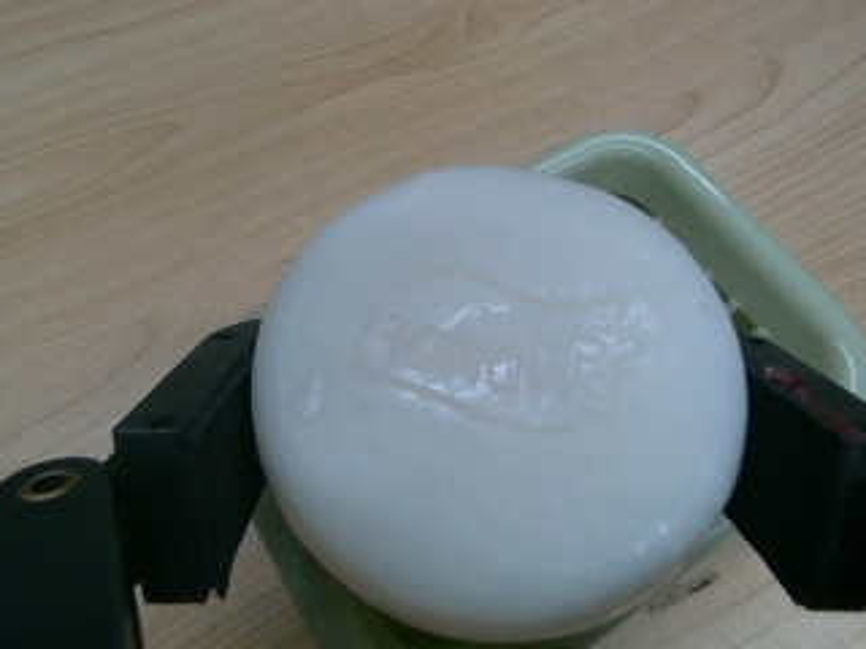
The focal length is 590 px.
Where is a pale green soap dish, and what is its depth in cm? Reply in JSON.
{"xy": [626, 163], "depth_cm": 13.4}
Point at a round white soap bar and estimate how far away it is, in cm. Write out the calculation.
Location: (499, 379)
Endpoints: (255, 404), (745, 404)
Span in the image = 745 − 255 = 490 px
Physical span ≈ 6.0 cm
Distance = focal length × physical span / span in the image = 590 × 6.0 / 490 = 7.2 cm
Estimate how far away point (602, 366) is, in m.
0.070
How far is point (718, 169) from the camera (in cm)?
17.5
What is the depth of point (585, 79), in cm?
18.8
